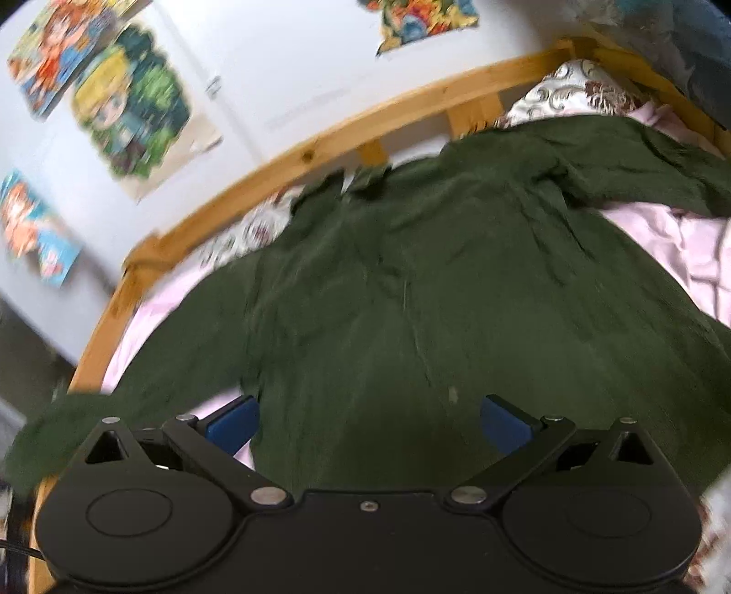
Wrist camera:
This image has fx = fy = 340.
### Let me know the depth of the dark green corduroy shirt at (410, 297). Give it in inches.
17.9 in

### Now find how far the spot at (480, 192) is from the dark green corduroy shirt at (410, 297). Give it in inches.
7.5 in

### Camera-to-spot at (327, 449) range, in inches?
14.2 in

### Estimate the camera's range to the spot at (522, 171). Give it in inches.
16.8 in

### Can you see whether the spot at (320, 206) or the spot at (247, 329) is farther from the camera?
The spot at (320, 206)

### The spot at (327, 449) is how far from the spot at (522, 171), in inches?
17.7 in

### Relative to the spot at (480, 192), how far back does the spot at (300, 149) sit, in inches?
4.6 in

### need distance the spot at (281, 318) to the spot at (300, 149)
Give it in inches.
13.3 in

